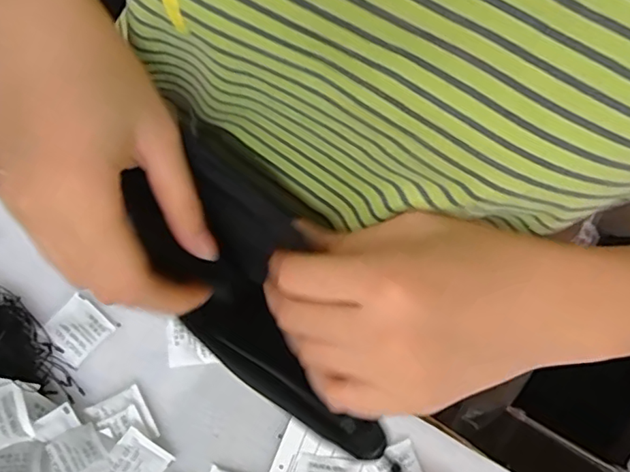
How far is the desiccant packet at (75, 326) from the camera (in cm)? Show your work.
Edge pixels: (99, 310), (56, 354)
Physical span ≈ 4.5 cm
Span in the image = √((99 − 56)² + (354 − 310)²) = 62 px
Focal length ≈ 540 px
Depth = focal length × physical span / span in the image = 540 × 4.5 / 62 = 39.2 cm
